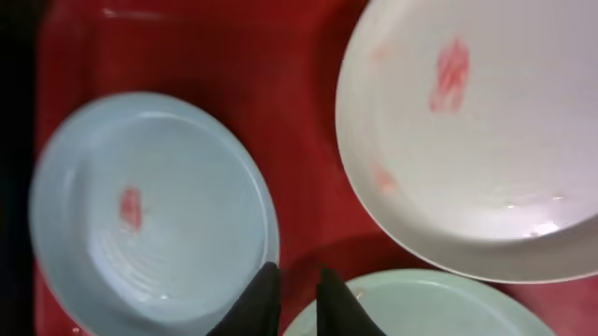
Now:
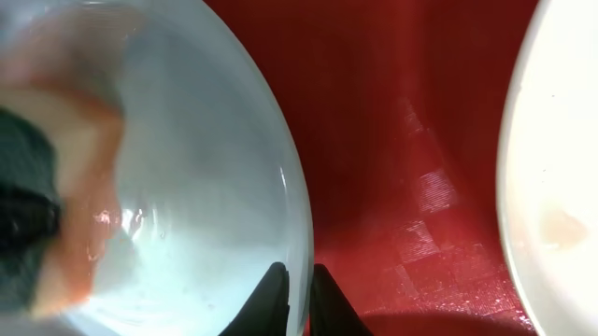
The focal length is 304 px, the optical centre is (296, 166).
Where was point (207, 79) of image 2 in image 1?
[216, 133]
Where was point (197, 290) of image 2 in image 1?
[222, 252]
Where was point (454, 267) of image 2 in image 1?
[353, 206]
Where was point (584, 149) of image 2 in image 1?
[388, 140]
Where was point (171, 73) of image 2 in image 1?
[195, 133]
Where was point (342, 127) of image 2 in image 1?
[287, 147]
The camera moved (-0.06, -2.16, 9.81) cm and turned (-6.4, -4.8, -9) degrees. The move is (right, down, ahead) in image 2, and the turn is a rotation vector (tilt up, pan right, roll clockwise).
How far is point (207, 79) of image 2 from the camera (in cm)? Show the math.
Same point in image 1: (216, 133)
Lens distortion: small
Without the rotation = (216, 133) rotated by (6.4, 4.8, 9) degrees = (250, 89)
Parallax in x = 250 - 207 = 43 px
Pixels from centre = 250 - 296 = -46 px
Depth = (focal length * move right - pixels from centre * move ahead) / parallax = (304 * (-0.06) - (-46) * 9.81) / 43 = (-18.24 - (-451.26)) / 43 = 433.02 / 43 = 10.1 cm
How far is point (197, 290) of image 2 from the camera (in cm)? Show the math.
Same point in image 1: (222, 252)
Lens distortion: small
Without the rotation = (222, 252) rotated by (6.4, 4.8, 9) degrees = (240, 205)
Parallax in y = 205 - 290 = -85 px
Pixels from centre = 205 - 166 = 39 px
Depth = (focal length * move down - pixels from centre * move ahead) / parallax = (304 * (-2.16) - 39 * 9.81) / (-85) = (-656.64 - 382.59) / (-85) = -1039.23 / (-85) = 12.2 cm
